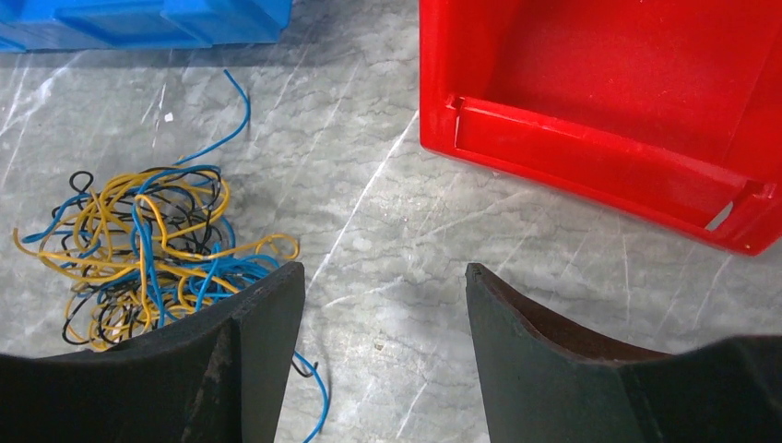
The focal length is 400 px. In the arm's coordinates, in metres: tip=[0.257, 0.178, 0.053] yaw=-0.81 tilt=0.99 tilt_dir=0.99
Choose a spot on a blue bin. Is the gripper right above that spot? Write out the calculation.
Blue bin: at (41, 23)
Spot straight below the gripper: (418, 265)
Offset right in the image ≈ -0.186 m
Offset up in the image ≈ 0.126 m
Image right, in the arm's axes = (cos(yaw), sin(yaw)) = (cos(-0.81), sin(-0.81)) = (0.689, -0.724)
Image up, in the arm's axes = (-sin(yaw), cos(yaw)) = (0.724, 0.689)
Move = offset right × image right + offset up × image up = -0.186 × (0.689, -0.724) + 0.126 × (0.724, 0.689) = (-0.037, 0.221) m
Target = tip + move = (0.257, 0.178) + (-0.037, 0.221) = (0.220, 0.399) m
Distance to move = √((-0.037)² + 0.221²) = 0.224 m
Lined up (within 0.02 m)? 0.224 ≥ 0.02, so no
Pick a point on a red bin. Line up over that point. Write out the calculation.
Red bin: at (607, 97)
Spot straight below the gripper: (418, 265)
Offset right in the image ≈ 0.085 m
Offset up in the image ≈ 0.071 m
Image right, in the arm's axes = (cos(yaw), sin(yaw)) = (cos(-0.81), sin(-0.81)) = (0.689, -0.724)
Image up, in the arm's axes = (-sin(yaw), cos(yaw)) = (0.724, 0.689)
Move = offset right × image right + offset up × image up = 0.085 × (0.689, -0.724) + 0.071 × (0.724, 0.689) = (0.110, -0.013) m
Target = tip + move = (0.257, 0.178) + (0.110, -0.013) = (0.367, 0.165) m
Distance to move = √(0.110² + (-0.013)²) = 0.111 m
Lined up already (within 0.02 m)? 0.111 ≥ 0.02, so no
